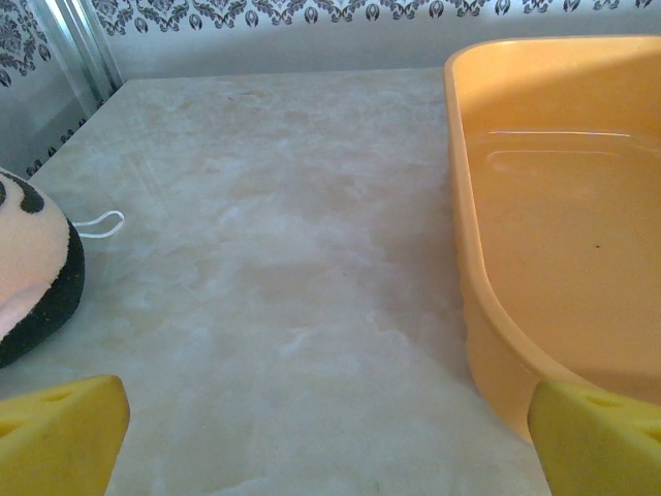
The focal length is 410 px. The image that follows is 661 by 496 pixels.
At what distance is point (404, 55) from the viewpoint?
1.343 feet

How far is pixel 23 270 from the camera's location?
15.7 cm

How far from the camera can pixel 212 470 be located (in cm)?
15.4

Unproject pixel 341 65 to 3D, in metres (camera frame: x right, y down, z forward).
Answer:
(0.019, -0.194, 0.422)

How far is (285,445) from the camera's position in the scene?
15.8 centimetres

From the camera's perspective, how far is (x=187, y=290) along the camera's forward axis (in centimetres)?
21.8

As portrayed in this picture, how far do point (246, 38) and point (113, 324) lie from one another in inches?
13.05

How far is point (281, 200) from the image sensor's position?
0.870 ft

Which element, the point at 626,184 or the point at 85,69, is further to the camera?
the point at 85,69

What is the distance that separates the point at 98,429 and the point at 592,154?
0.978ft

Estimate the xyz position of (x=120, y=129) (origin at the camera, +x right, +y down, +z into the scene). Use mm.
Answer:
(-178, -107, 354)

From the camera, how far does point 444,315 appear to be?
0.19 meters

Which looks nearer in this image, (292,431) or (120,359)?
(292,431)

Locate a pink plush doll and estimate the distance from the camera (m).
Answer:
(31, 280), 0.159 m

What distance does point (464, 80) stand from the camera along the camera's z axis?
0.25 m

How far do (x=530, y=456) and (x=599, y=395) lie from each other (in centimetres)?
8.3

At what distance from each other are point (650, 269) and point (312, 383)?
0.571ft

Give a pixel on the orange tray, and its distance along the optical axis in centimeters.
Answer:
(558, 238), 21.7 centimeters

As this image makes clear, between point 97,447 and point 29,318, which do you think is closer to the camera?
point 97,447
